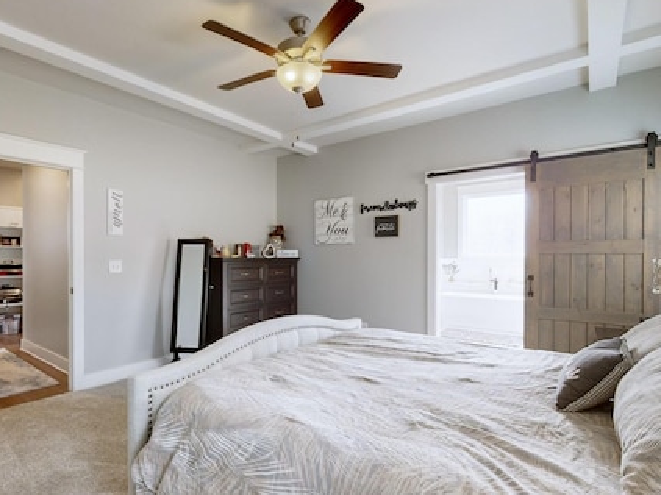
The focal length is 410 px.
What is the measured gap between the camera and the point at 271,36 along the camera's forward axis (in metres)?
2.70

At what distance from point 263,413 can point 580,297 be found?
3.22 m

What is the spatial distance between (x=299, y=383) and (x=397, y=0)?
214cm

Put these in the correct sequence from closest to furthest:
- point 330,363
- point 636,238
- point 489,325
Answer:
point 330,363, point 636,238, point 489,325

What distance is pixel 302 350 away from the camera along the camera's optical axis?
2.28m

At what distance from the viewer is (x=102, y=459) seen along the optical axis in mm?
2226

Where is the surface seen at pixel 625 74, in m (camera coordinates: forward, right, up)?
(3.48, 2.25, 1.33)

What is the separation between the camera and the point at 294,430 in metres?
1.25

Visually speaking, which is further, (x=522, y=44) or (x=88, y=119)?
(x=88, y=119)

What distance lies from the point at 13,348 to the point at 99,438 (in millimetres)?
3313

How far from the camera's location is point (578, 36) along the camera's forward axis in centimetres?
287

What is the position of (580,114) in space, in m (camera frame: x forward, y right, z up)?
(3.67, 2.04, 1.09)

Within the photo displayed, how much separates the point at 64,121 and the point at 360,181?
3.05m

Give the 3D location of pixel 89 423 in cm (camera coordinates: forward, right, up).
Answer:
(269, -172, -126)

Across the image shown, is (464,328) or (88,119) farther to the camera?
(464,328)

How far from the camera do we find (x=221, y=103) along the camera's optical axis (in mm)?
3718

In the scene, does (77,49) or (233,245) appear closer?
(77,49)

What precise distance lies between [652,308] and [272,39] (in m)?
3.40

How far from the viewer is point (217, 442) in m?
1.35

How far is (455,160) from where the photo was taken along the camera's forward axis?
4.24 metres

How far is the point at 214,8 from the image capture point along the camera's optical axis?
2.34 meters

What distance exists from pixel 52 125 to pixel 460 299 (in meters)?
5.29

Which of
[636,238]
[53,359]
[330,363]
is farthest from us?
[53,359]
